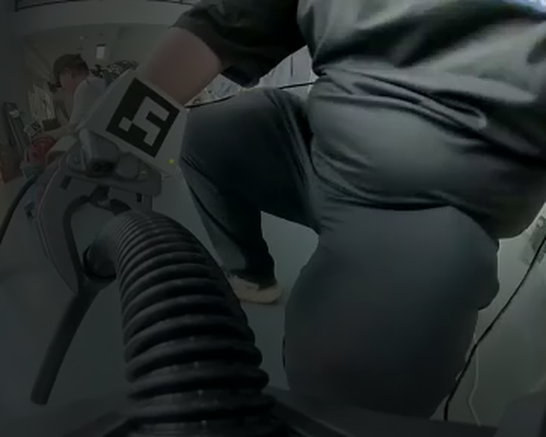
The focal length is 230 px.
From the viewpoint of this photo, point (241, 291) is sixty-seven centimetres away.
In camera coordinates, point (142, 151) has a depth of seventeen centimetres.
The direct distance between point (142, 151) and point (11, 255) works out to one hundred fourteen centimetres.
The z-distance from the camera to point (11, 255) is fifty-nine centimetres.
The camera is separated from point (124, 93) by fifteen centimetres.
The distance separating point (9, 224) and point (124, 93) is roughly one hundred fifty-three centimetres.
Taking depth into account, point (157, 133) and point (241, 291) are fifty-eight centimetres apart.
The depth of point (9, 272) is fifty-one centimetres.
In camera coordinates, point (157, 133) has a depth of eighteen centimetres.
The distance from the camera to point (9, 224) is seventy-eight centimetres.
